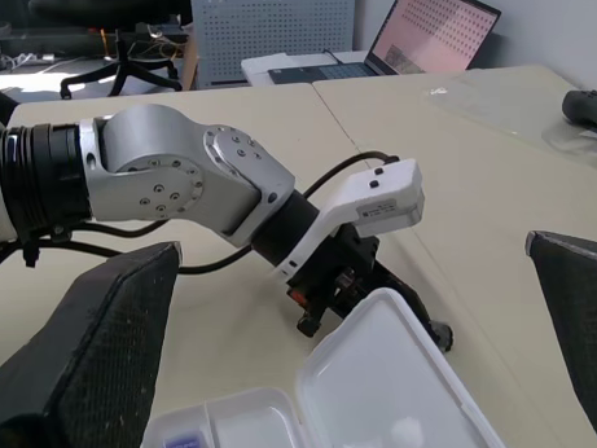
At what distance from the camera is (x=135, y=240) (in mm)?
434

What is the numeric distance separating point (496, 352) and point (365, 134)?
33.4cm

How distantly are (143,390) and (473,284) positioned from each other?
1.207 ft

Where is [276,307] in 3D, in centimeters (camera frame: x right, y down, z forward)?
(-1.6, 6.2, 38.7)

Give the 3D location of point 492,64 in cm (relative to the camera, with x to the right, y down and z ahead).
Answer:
(37.5, -30.8, 96.5)

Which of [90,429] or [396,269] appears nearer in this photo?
[90,429]

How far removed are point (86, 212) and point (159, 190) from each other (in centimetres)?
4.2

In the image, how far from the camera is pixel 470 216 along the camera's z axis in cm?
48.5

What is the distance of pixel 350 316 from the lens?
29.5cm

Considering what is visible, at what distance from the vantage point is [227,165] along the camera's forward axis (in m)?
0.292

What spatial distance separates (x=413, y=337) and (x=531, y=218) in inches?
11.34

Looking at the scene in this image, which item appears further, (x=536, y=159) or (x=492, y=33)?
(x=492, y=33)

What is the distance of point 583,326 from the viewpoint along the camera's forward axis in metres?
0.084

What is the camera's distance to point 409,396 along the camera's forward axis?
25.3 centimetres

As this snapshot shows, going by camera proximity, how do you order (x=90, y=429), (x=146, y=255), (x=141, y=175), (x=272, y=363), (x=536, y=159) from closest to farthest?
(x=90, y=429) → (x=146, y=255) → (x=141, y=175) → (x=272, y=363) → (x=536, y=159)

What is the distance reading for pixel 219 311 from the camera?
1.253 ft

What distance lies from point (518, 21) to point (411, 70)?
27.0 centimetres

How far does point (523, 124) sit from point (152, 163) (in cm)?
54.5

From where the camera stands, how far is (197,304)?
38.6 cm

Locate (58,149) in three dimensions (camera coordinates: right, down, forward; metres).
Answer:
(-0.125, -0.039, 0.266)

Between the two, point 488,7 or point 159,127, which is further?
point 488,7

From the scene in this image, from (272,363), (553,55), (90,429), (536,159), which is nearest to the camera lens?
(90,429)

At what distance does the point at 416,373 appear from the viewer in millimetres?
254
